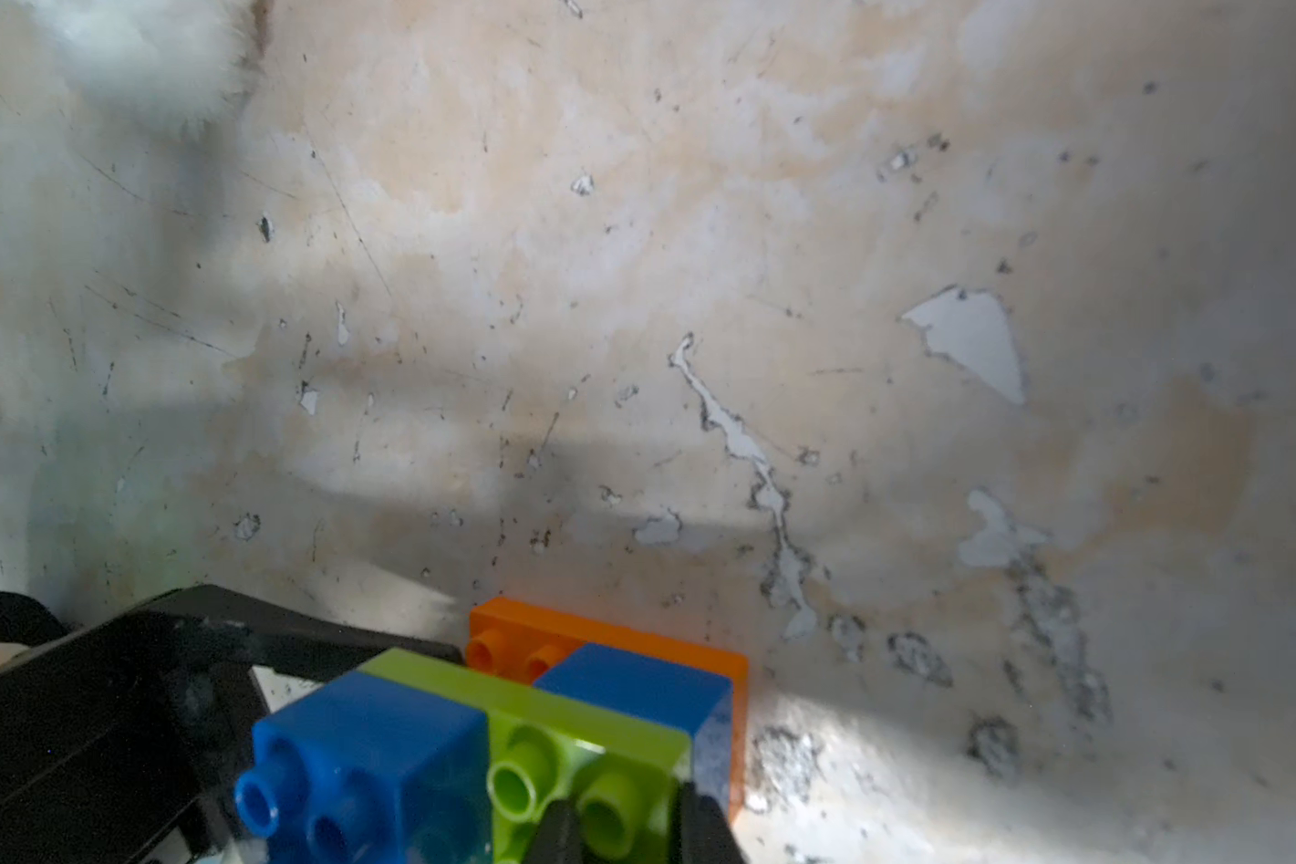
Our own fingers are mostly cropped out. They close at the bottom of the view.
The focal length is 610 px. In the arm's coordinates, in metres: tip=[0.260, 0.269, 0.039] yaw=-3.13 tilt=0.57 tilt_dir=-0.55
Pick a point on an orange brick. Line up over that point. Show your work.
Orange brick: at (523, 639)
Spot straight below the gripper: (615, 833)
Offset right in the image ≈ -0.033 m
Offset up in the image ≈ 0.015 m
Image right, in the arm's axes = (cos(yaw), sin(yaw)) = (cos(-3.13), sin(-3.13)) = (-1.000, -0.012)
Image up, in the arm's axes = (-sin(yaw), cos(yaw)) = (0.012, -1.000)
Move = offset right × image right + offset up × image up = -0.033 × (-1.000, -0.012) + 0.015 × (0.012, -1.000) = (0.033, -0.015) m
Target = tip + move = (0.260, 0.269) + (0.033, -0.015) = (0.293, 0.254) m
Distance to move = √(0.033² + (-0.015)²) = 0.036 m
Lined up already (within 0.02 m)? 0.036 ≥ 0.02, so no
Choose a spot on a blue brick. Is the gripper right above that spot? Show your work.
Blue brick: at (359, 795)
Spot straight below the gripper: (615, 833)
Offset right in the image ≈ -0.030 m
Offset up in the image ≈ 0.009 m
Image right, in the arm's axes = (cos(yaw), sin(yaw)) = (cos(-3.13), sin(-3.13)) = (-1.000, -0.012)
Image up, in the arm's axes = (-sin(yaw), cos(yaw)) = (0.012, -1.000)
Move = offset right × image right + offset up × image up = -0.030 × (-1.000, -0.012) + 0.009 × (0.012, -1.000) = (0.030, -0.009) m
Target = tip + move = (0.260, 0.269) + (0.030, -0.009) = (0.290, 0.260) m
Distance to move = √(0.030² + (-0.009)²) = 0.031 m
Lined up (within 0.02 m)? 0.031 ≥ 0.02, so no
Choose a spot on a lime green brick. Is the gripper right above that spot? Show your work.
Lime green brick: at (596, 756)
Spot straight below the gripper: (615, 833)
Offset right in the image ≈ 0.000 m
Offset up in the image ≈ 0.016 m
Image right, in the arm's axes = (cos(yaw), sin(yaw)) = (cos(-3.13), sin(-3.13)) = (-1.000, -0.012)
Image up, in the arm's axes = (-sin(yaw), cos(yaw)) = (0.012, -1.000)
Move = offset right × image right + offset up × image up = 0.000 × (-1.000, -0.012) + 0.016 × (0.012, -1.000) = (0.000, -0.016) m
Target = tip + move = (0.260, 0.269) + (0.000, -0.016) = (0.260, 0.253) m
Distance to move = √(0.000² + (-0.016)²) = 0.016 m
Lined up (within 0.02 m)? 0.016 < 0.02, so yes
